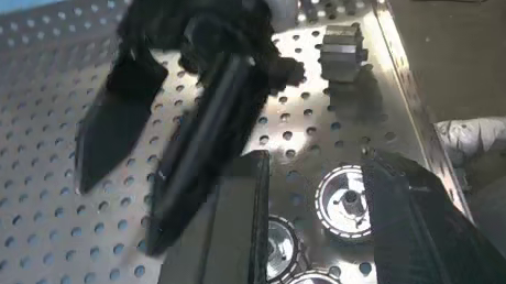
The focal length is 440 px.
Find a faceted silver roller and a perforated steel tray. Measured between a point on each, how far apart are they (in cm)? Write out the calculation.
Faceted silver roller: pixel (340, 197), depth ≈ 23.3 cm
Perforated steel tray: pixel (37, 280), depth ≈ 25.6 cm
Offset across the image ≈ 18.4 cm
Depth offset = 25.6 - 23.3 = 2.3 cm
Straight-line distance = √(offset across the image² + depth offset²) = √(18.4² + 2.3²) = 18.5 cm
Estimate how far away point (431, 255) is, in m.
0.07
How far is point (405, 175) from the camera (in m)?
0.08
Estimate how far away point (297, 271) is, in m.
0.22
